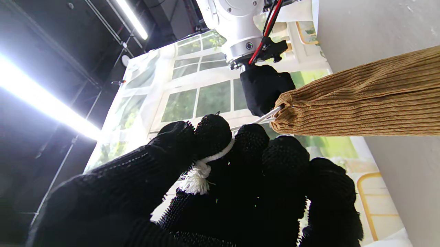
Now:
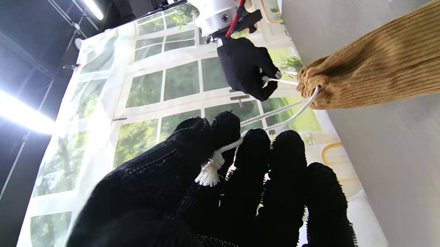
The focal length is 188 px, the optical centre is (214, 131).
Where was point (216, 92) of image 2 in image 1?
[246, 111]
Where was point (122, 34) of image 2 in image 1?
[163, 54]
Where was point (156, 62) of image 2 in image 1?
[191, 81]
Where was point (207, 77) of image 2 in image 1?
[238, 96]
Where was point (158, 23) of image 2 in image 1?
[196, 45]
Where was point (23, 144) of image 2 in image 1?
[71, 147]
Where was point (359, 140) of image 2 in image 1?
[401, 173]
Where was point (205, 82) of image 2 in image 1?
[236, 101]
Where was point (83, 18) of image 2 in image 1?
[130, 38]
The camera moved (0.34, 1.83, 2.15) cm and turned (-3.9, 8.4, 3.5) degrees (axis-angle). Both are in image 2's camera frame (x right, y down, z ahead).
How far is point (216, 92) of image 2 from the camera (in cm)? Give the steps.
Match in image 1: (246, 111)
Lens distortion: small
Without the rotation = (246, 111) rotated by (3.9, -8.4, -3.5) degrees = (217, 97)
Disparity in y = 97 − 92 = 5 px, too small to triangulate
Depth by eye ≈ 73.7 cm
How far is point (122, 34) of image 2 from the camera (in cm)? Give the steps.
Match in image 1: (163, 54)
Lens distortion: small
Without the rotation = (163, 54) rotated by (3.9, -8.4, -3.5) degrees = (124, 38)
Disparity in y = 38 − 34 = 4 px, too small to triangulate
Depth by eye ≈ 104.9 cm
